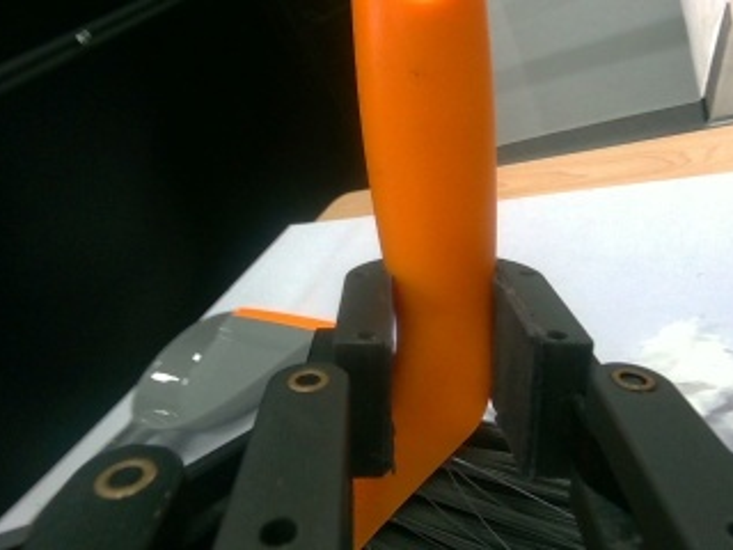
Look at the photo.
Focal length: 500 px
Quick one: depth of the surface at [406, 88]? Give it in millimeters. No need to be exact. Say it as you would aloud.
Eighty-three millimetres

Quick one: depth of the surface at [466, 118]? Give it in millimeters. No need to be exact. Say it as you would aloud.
Eighty-four millimetres

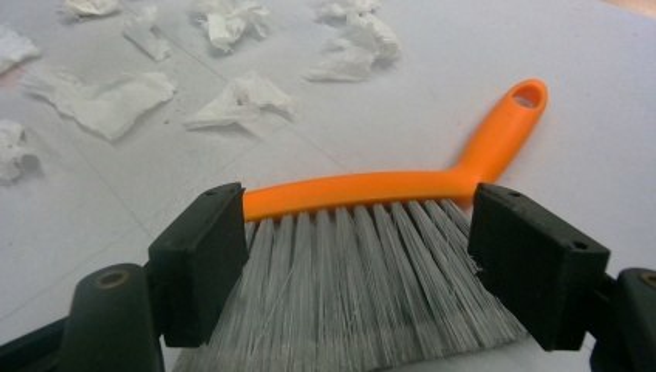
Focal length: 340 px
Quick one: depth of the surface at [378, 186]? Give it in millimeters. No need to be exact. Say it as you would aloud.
One hundred fifty millimetres

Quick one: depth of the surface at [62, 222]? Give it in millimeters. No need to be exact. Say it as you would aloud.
One hundred fifty-four millimetres

